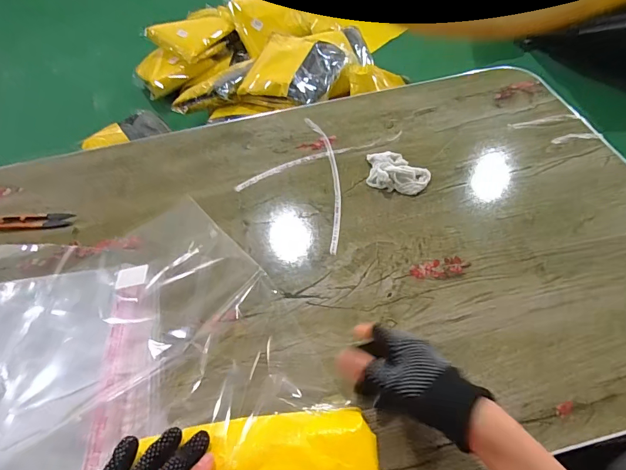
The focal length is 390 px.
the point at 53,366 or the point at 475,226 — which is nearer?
the point at 53,366

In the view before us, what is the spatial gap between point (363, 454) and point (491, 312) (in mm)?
236

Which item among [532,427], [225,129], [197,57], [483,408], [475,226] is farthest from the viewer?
[197,57]

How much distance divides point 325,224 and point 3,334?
0.427 meters

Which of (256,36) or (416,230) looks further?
(256,36)

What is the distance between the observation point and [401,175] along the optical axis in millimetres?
565

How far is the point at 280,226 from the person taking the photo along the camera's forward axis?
1.806 feet

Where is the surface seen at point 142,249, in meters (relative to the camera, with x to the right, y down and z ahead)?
(-0.231, 0.020, 0.532)

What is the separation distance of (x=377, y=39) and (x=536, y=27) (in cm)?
61.8

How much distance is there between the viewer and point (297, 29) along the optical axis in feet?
4.921

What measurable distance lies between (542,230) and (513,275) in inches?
3.54

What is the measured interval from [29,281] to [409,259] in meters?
0.501

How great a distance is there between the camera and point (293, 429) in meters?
0.325

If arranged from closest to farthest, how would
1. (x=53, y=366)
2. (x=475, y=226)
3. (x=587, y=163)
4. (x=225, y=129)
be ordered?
(x=53, y=366)
(x=475, y=226)
(x=587, y=163)
(x=225, y=129)

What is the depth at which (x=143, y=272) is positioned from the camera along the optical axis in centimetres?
49.7

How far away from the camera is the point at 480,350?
0.428 meters

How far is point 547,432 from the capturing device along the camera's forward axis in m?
0.381

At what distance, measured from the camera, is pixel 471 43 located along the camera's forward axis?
64.49 inches

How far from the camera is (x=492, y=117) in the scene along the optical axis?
0.658 meters

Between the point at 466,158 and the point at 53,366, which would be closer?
the point at 53,366

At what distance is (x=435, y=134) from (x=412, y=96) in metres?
0.113

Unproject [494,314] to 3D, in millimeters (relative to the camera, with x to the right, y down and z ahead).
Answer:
(210, 91, 453)

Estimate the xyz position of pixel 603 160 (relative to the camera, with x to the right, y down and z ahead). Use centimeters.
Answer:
(43.2, -11.1, 58.4)
